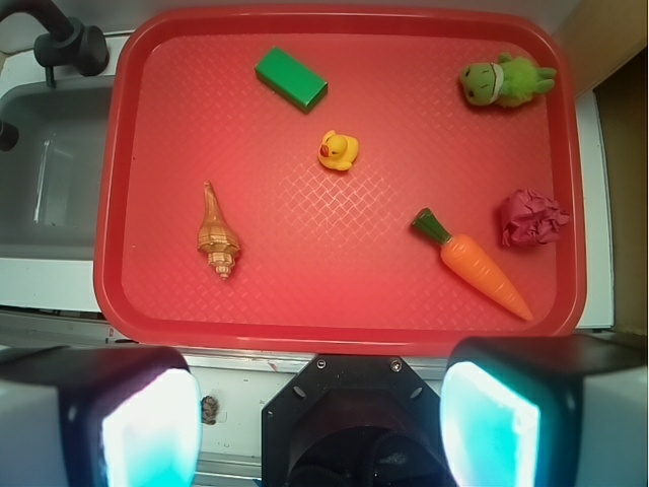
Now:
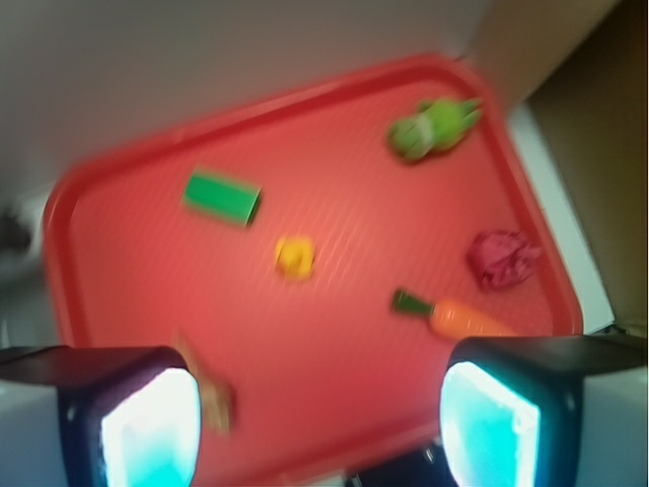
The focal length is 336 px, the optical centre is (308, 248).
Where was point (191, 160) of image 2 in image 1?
[274, 39]
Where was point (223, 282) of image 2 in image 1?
[265, 153]
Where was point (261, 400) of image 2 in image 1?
[261, 267]
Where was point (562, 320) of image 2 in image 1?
[565, 296]
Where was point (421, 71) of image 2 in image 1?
[512, 32]
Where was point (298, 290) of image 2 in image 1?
[330, 183]
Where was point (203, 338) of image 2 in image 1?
[229, 196]
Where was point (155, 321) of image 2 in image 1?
[192, 167]
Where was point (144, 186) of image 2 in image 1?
[224, 48]
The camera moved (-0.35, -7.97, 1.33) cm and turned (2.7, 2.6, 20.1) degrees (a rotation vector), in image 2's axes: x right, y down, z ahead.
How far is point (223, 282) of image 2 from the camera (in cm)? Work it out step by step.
Same point in image 1: (265, 153)
Lens distortion: small
With the camera's turn undone = (265, 153) rotated by (-2.7, -2.6, -20.1) degrees = (223, 192)
Shift in y = 192 - 282 = -90 px
Pixels from centre = 192 - 248 = -56 px
Depth = (focal length * move down - pixels from centre * move ahead) / shift = (336 * (-7.97) - (-56) * 1.33) / (-90) = (-2677.92 - (-74.48)) / (-90) = -2603.44 / (-90) = 28.9 cm
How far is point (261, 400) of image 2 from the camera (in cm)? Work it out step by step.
Same point in image 1: (261, 267)
Lens distortion: small
With the camera's turn undone = (261, 267) rotated by (-2.7, -2.6, -20.1) degrees = (258, 301)
Shift in y = 301 - 400 = -99 px
Pixels from centre = 301 - 248 = 53 px
Depth = (focal length * move down - pixels from centre * move ahead) / shift = (336 * (-7.97) - 53 * 1.33) / (-99) = (-2677.92 - 70.49) / (-99) = -2748.41 / (-99) = 27.8 cm
